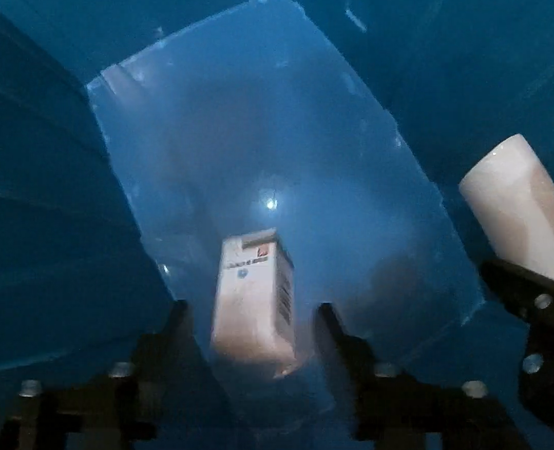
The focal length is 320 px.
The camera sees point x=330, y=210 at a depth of 25.5 cm.
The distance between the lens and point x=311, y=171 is 25.9 cm.
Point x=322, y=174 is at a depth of 25.9 cm.
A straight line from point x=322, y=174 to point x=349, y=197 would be 2.9 cm long.
